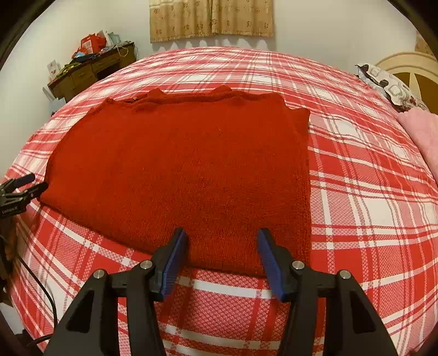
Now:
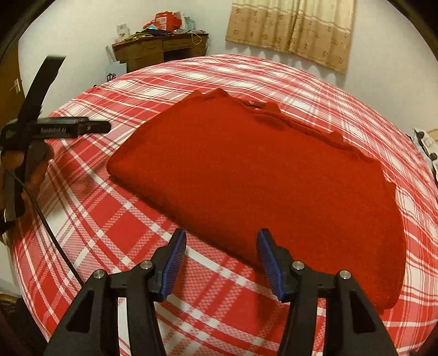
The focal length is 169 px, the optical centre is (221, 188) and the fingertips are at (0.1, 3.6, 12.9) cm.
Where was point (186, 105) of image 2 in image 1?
[79, 126]
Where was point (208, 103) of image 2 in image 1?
[98, 115]
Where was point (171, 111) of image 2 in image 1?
[67, 137]
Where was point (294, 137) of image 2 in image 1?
[165, 112]
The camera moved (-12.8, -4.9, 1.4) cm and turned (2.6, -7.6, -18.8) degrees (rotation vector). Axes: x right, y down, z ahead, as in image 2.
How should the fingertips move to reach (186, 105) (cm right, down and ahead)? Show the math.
In image 1: (79, 126)
Lens distortion: too large to triangulate
Estimated depth ≈ 23.5 cm
Right of the camera ≈ -5.4 cm
Down from the camera ≈ -12.8 cm
Offset = (right, down, depth) - fingertips = (-5.4, -12.8, 23.5) - (0.1, 3.6, 12.9) = (-5.5, -16.4, 10.6) cm
Between the fingers? no
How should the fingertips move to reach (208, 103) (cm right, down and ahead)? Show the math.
In image 1: (98, 115)
Lens distortion: too large to triangulate
Estimated depth ≈ 25.3 cm
Right of the camera ≈ -2.1 cm
Down from the camera ≈ -14.2 cm
Offset = (right, down, depth) - fingertips = (-2.1, -14.2, 25.3) - (0.1, 3.6, 12.9) = (-2.2, -17.8, 12.4) cm
Between the fingers? no
